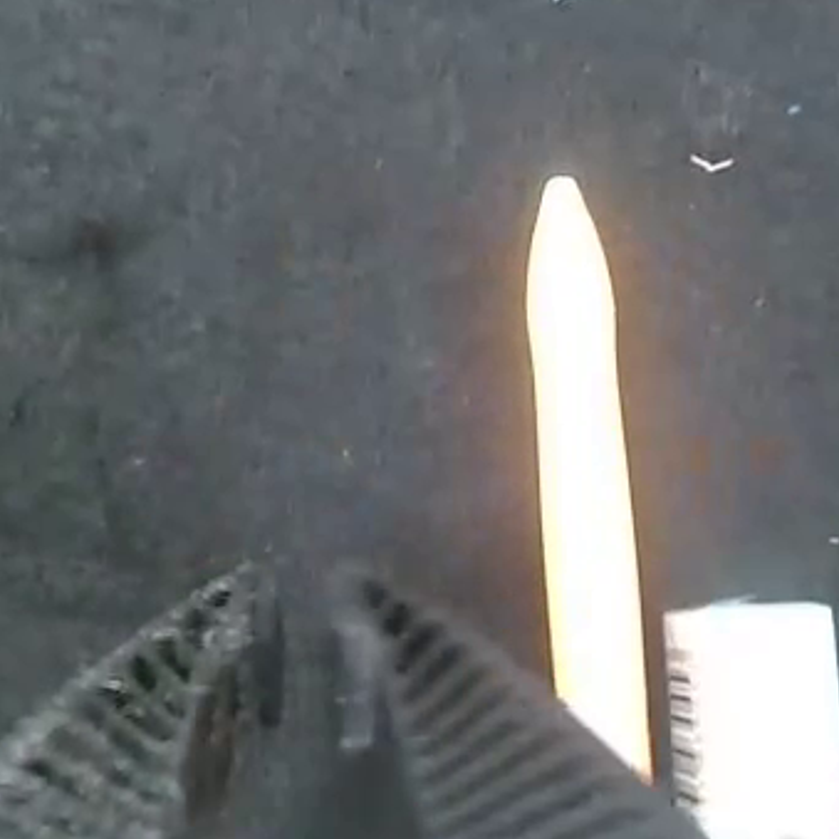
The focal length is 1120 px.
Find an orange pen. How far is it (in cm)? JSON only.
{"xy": [577, 446], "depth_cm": 13.8}
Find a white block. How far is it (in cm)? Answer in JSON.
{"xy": [761, 741], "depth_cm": 13.1}
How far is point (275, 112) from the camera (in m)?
0.156
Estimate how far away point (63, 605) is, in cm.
14.6
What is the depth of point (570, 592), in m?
0.136
